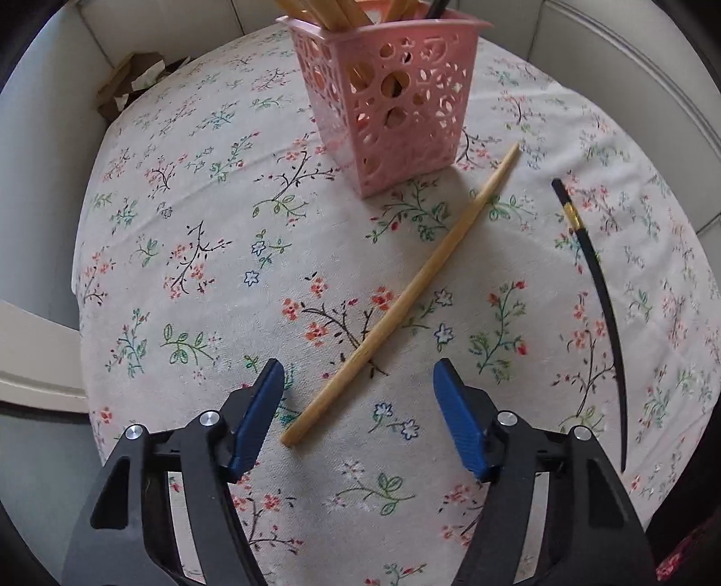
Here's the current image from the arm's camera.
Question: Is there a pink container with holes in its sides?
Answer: Yes, there is.

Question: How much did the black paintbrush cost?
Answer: Can't tell from the photo.

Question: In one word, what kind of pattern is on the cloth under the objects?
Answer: Floral

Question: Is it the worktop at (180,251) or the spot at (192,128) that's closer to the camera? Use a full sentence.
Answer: Of the worktop at (180,251) and the spot at (192,128), the shallower in depth is the worktop at (180,251).

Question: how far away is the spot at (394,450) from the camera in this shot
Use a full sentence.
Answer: The spot at (394,450) appears at a camera distance of 10.8 cm.

